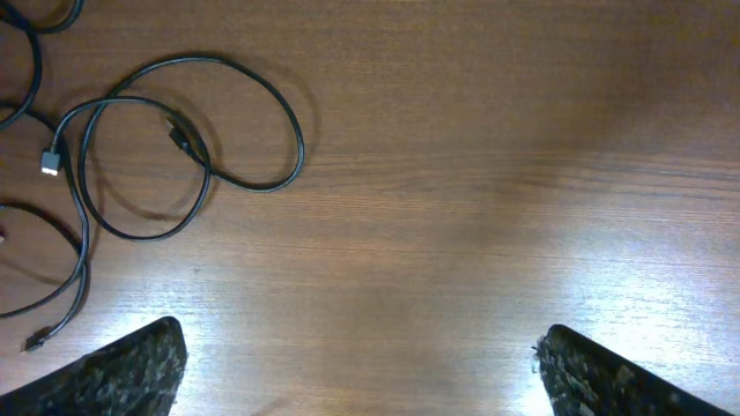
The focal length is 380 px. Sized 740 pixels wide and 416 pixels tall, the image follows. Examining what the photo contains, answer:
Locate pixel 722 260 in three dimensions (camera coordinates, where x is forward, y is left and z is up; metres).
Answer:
(0.367, -0.347, -0.051)

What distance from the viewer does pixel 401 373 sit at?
0.407 m

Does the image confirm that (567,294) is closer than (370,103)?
No

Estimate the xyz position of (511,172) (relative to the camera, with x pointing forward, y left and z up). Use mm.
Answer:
(357, -134, 34)

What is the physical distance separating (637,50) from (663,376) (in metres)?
0.335

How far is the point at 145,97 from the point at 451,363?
16.09 inches

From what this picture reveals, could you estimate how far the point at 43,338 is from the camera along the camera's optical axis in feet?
1.341

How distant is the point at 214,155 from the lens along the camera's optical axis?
364 mm

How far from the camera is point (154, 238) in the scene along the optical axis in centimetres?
38.0

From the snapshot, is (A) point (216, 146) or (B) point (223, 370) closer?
(A) point (216, 146)

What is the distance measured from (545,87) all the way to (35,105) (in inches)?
19.02

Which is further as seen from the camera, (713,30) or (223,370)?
(223,370)

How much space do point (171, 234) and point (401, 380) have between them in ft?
0.938

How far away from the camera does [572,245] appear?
36.9cm

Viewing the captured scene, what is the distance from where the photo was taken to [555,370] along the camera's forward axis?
0.297 feet

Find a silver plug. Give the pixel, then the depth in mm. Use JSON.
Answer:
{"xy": [50, 160], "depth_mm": 360}

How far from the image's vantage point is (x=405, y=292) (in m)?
0.386

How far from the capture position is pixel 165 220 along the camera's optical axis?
379mm
